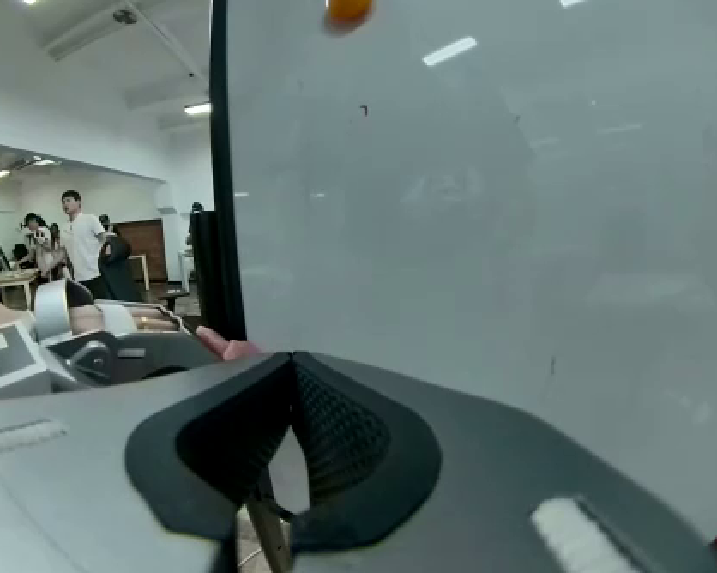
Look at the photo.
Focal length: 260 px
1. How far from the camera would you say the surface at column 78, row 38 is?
about 878 millimeters
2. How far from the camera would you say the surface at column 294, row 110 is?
about 135 millimeters
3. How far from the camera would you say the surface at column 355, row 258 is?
about 151 millimeters
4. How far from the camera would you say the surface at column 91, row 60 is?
about 1300 millimeters
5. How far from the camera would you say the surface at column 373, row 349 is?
about 164 millimeters
